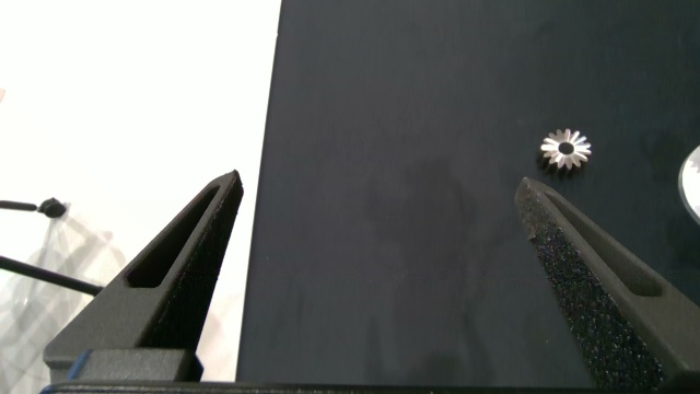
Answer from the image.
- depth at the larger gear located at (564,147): 40.5 cm.
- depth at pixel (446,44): 53.0 cm.
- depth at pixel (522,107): 46.4 cm.
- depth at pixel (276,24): 63.4 cm.
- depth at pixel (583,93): 45.1 cm.
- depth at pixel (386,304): 41.9 cm.
